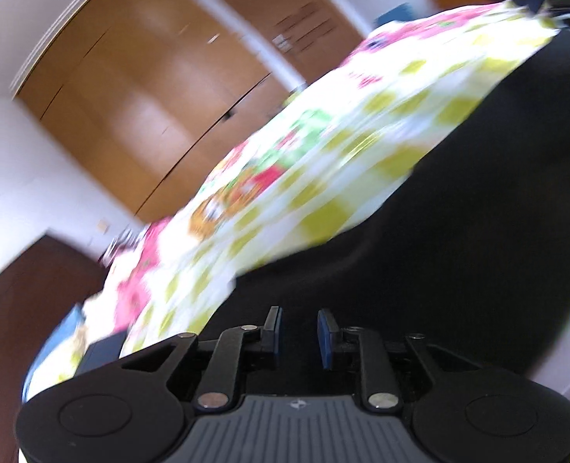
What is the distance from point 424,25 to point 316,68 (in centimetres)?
199.3

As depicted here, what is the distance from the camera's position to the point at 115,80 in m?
1.75

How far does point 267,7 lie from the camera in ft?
7.13

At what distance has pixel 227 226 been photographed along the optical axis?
1.846 ft

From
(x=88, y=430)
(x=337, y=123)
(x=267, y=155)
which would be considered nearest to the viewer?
(x=88, y=430)

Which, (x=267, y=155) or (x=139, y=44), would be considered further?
(x=139, y=44)

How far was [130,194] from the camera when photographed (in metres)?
2.12

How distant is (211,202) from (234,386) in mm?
734

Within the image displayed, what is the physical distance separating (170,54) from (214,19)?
0.44m

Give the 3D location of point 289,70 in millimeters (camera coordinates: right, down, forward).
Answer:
(26, -1556, 2476)

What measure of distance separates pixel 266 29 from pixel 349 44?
859 mm

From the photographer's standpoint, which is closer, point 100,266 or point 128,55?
point 100,266

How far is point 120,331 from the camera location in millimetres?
671

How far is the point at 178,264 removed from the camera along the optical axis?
23.37 inches

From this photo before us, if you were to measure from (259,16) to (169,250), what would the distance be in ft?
8.26

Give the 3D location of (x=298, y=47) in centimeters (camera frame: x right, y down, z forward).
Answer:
(11.2, -179.8, 239.3)

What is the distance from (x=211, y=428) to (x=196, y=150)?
2.27 m

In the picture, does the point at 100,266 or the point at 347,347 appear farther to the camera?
the point at 100,266

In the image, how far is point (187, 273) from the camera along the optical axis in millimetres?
514

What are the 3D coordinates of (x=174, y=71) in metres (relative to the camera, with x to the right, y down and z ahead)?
(-0.847, -1.221, 1.839)

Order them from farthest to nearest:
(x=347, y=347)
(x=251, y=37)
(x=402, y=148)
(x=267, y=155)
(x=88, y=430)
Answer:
(x=251, y=37) → (x=267, y=155) → (x=402, y=148) → (x=347, y=347) → (x=88, y=430)

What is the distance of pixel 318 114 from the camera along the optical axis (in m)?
0.67

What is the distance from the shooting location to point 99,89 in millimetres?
1737
